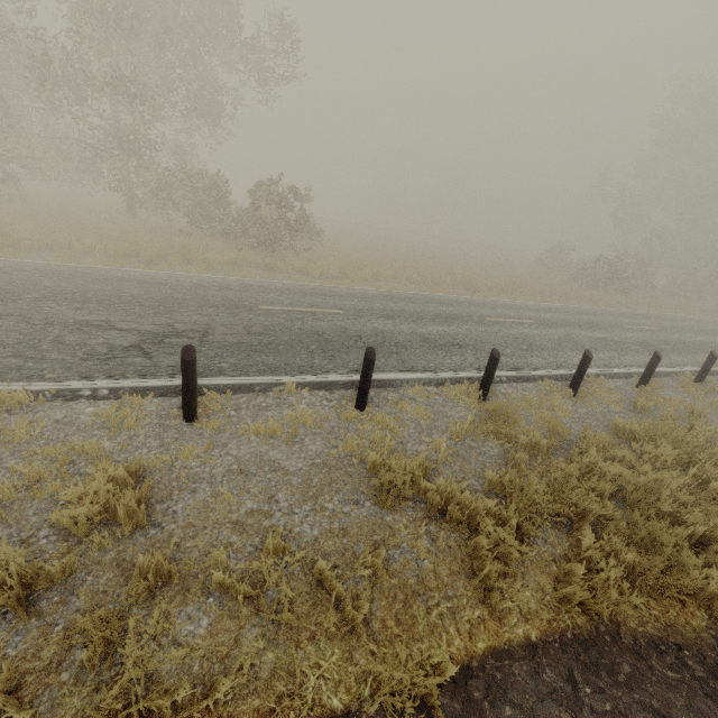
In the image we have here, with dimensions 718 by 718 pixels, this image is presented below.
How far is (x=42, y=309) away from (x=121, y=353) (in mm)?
2484

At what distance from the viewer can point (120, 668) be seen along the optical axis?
8.11ft

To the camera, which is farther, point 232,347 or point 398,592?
point 232,347

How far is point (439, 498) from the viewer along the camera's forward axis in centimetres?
402

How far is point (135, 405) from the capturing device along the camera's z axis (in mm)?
4930

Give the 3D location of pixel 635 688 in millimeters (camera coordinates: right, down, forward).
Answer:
(2323, 2766, 3016)

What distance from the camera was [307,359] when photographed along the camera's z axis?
22.7 ft

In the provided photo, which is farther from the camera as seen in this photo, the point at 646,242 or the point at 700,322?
the point at 646,242

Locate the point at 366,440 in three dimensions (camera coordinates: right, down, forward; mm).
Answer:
(106, 1177, 5195)

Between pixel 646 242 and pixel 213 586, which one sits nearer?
pixel 213 586

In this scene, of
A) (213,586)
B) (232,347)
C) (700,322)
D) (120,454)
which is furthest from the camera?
(700,322)

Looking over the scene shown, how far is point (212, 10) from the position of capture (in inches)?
666

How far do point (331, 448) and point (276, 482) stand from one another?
0.97 meters

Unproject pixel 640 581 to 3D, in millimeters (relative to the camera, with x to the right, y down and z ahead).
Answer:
(2897, 2296, 3701)

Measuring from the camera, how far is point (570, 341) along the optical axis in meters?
11.3

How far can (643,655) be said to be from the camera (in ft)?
10.7

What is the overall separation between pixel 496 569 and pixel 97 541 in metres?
3.56

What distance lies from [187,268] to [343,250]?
1211 centimetres

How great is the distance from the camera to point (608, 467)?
4805 mm

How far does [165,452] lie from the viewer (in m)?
4.30

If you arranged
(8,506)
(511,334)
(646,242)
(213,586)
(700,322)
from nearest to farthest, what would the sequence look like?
(213,586)
(8,506)
(511,334)
(700,322)
(646,242)

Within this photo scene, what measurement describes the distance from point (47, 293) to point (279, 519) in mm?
7570
